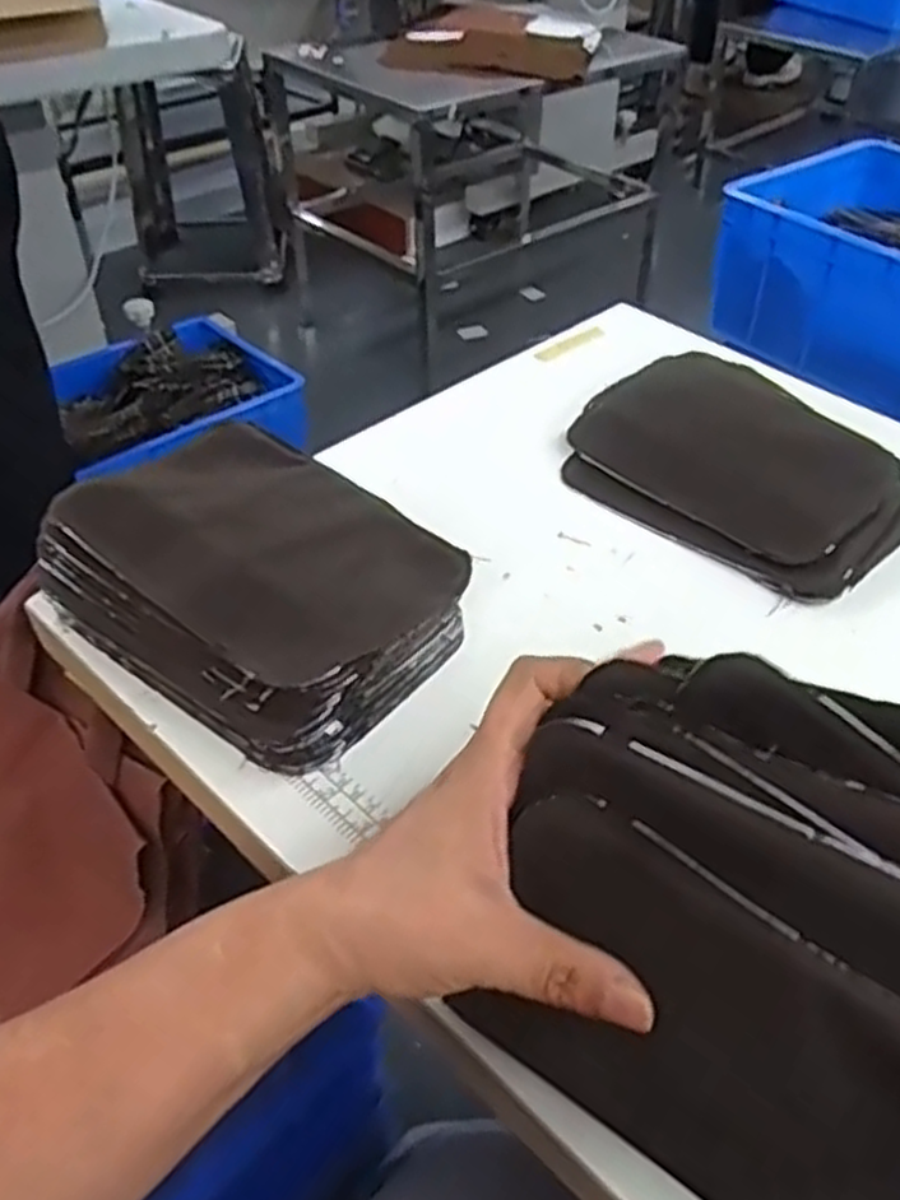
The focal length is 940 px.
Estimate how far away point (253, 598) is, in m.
0.442
